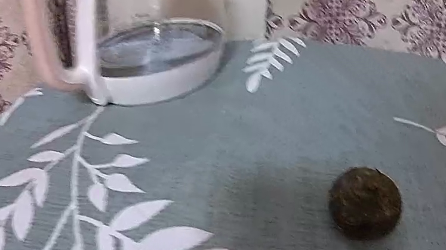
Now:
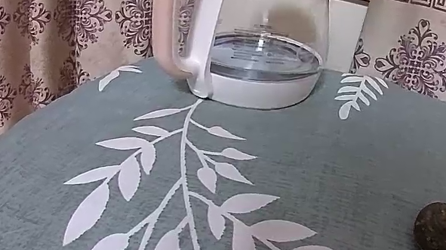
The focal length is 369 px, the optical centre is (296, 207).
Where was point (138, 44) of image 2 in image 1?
hidden
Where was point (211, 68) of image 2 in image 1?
[102, 73]
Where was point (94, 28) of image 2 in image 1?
[5, 57]
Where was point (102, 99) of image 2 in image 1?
[3, 134]
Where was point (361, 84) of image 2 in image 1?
[274, 49]
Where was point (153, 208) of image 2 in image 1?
[45, 243]
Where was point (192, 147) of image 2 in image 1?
[85, 164]
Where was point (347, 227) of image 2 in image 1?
[248, 218]
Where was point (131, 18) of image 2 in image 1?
hidden
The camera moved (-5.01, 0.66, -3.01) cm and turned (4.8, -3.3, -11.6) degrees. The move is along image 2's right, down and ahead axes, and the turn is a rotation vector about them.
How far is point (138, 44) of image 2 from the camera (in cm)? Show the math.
Match in image 1: hidden, so can't triangulate
Depth ≈ 49.7 cm
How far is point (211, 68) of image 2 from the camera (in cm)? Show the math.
Match in image 1: (102, 73)
Lens distortion: too large to triangulate
Depth ≈ 33.1 cm
